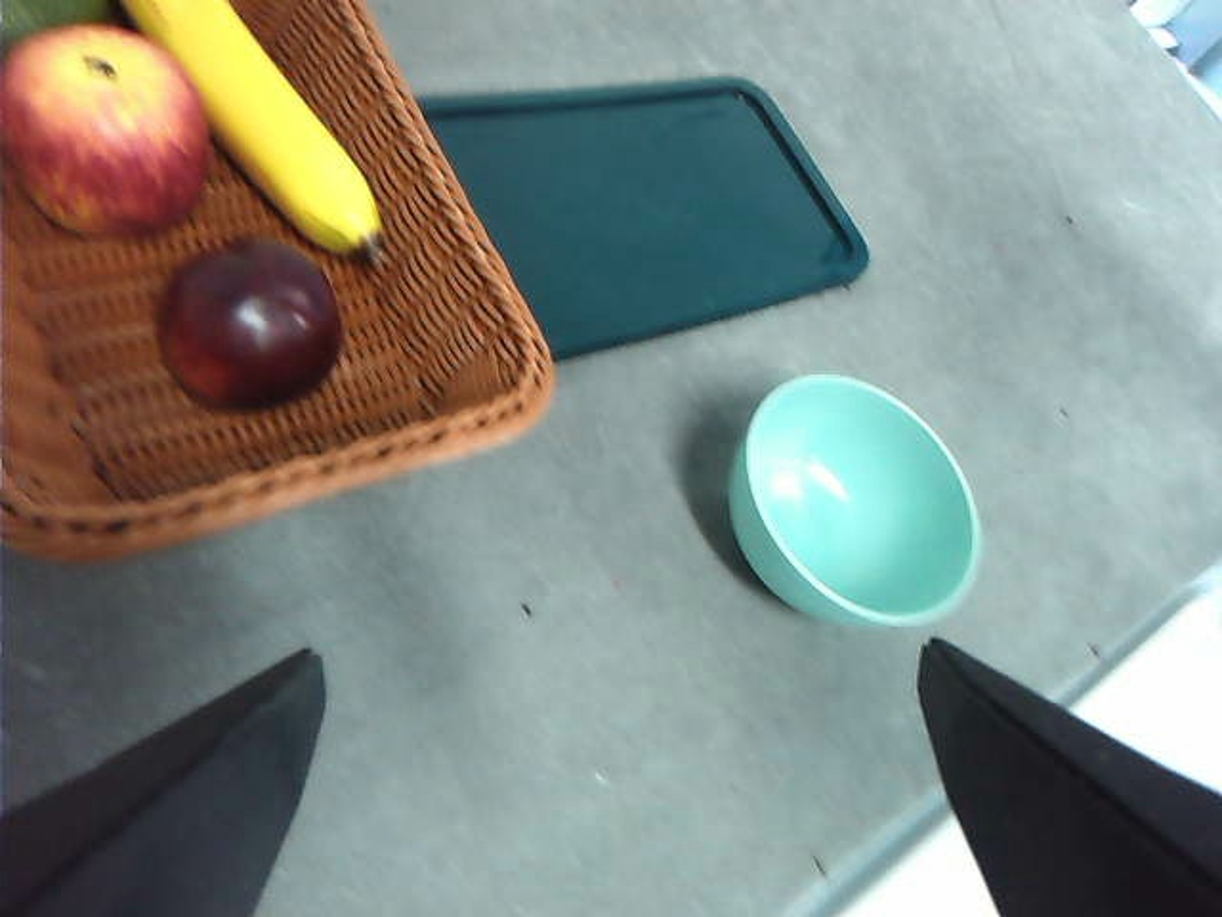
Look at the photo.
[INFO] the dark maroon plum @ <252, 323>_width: 0.063m
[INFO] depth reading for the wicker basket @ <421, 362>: 0.379m
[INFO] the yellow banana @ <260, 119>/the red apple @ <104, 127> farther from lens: the yellow banana
